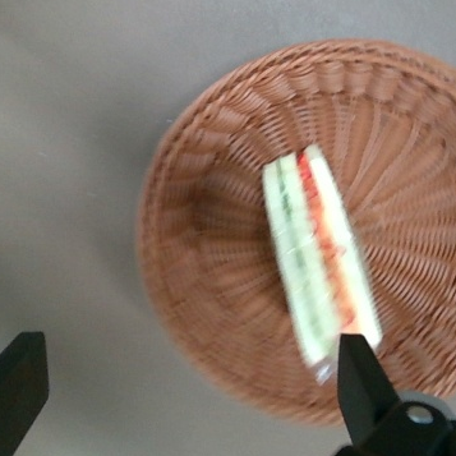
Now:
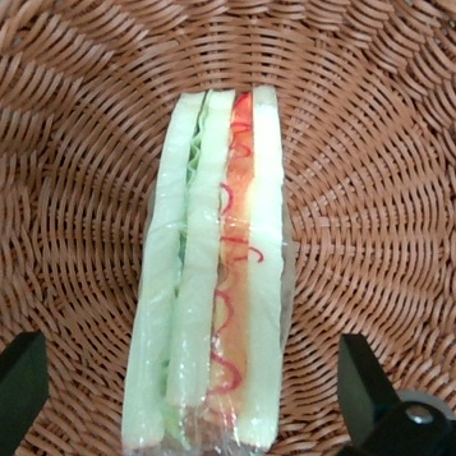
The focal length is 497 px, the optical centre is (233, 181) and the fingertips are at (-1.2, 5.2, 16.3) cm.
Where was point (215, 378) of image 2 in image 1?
[341, 321]
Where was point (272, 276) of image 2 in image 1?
[353, 260]
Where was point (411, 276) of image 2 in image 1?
[443, 253]
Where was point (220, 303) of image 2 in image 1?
[330, 282]
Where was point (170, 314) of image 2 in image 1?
[308, 297]
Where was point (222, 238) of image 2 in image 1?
[319, 248]
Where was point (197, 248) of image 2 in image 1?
[308, 259]
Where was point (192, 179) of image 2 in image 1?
[290, 219]
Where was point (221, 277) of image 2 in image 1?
[326, 269]
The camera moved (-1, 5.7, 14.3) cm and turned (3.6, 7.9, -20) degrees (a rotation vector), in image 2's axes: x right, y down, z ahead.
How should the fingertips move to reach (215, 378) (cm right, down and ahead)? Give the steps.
Same point in image 1: (341, 321)
Lens distortion: small
Corrected for the turn = (341, 321) rotated by (-3.6, -7.9, 20) degrees = (214, 370)
Parallax in y = 370 − 378 = -8 px, too small to triangulate
Depth by eye ≈ 15.2 cm
Right of the camera = (x − centre x) × depth ÷ focal length = (215 − 233) × 15.2 ÷ 497 = -0.6 cm
Down from the camera = (y − centre y) × depth ÷ focal length = (378 − 181) × 15.2 ÷ 497 = 6.0 cm
Offset = (right, down, depth) − fingertips = (-0.6, 6.0, 15.2) − (-1.2, 5.2, 16.3) = (0.6, 0.8, -1.1) cm
Would the fingertips close on that exact spot? yes
